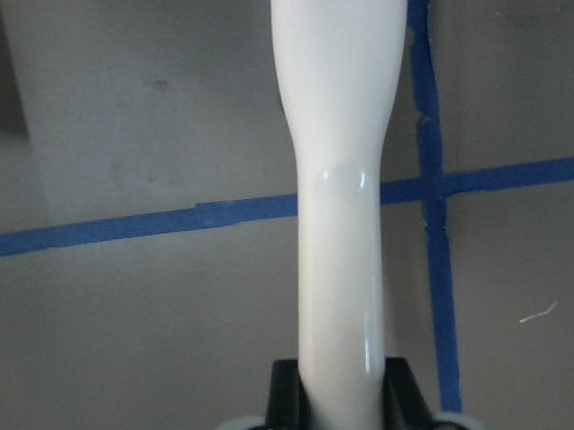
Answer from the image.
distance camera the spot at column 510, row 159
The camera is 22.2 cm from the spot at column 510, row 159.
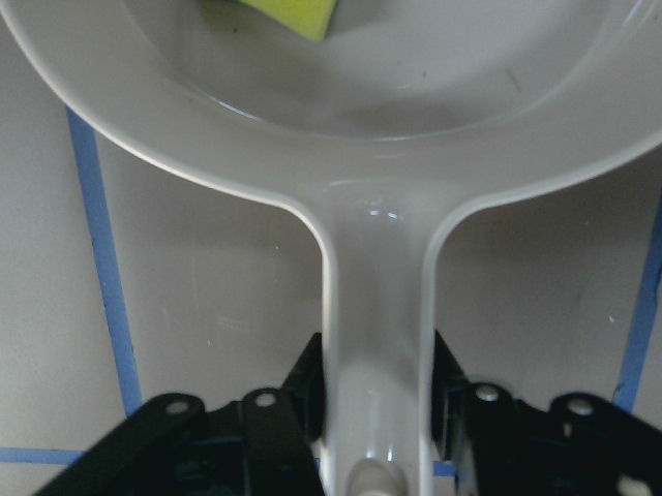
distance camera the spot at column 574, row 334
The camera is 21.7 cm from the spot at column 574, row 334.
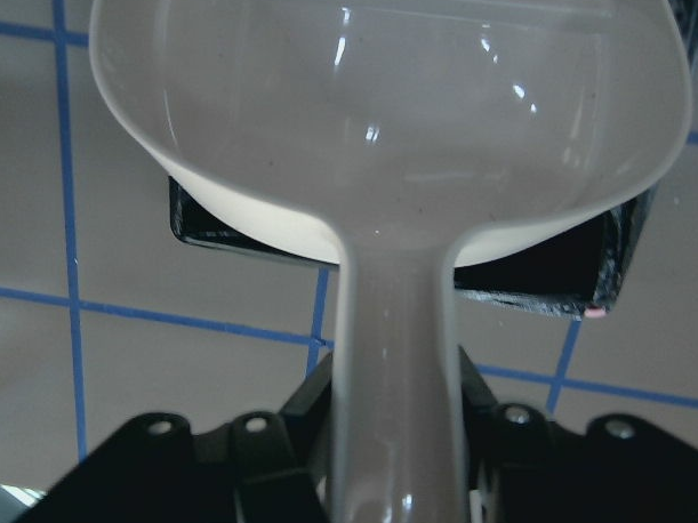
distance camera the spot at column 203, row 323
The camera is 51.6 cm from the spot at column 203, row 323.
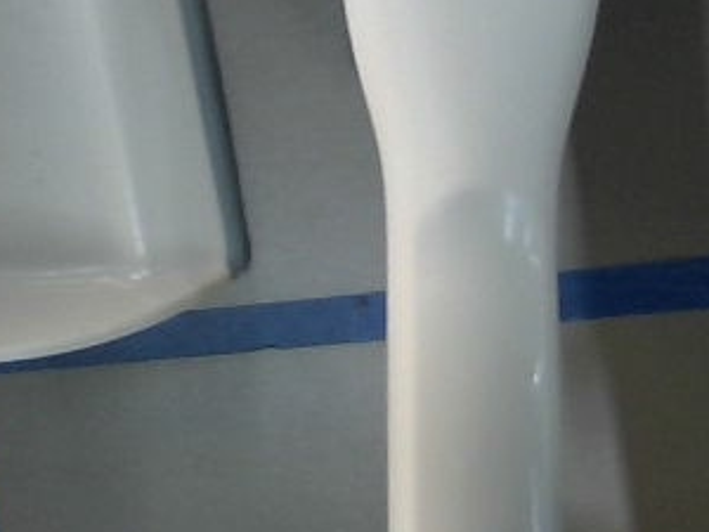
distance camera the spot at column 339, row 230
The camera is 21.5 cm from the spot at column 339, row 230.
